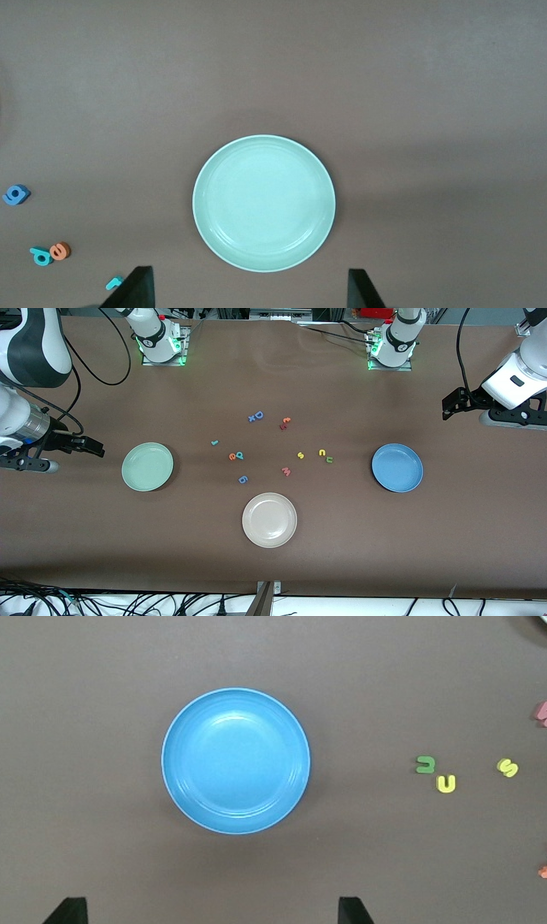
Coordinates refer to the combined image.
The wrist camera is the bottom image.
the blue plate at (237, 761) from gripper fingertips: 0.42 meters.
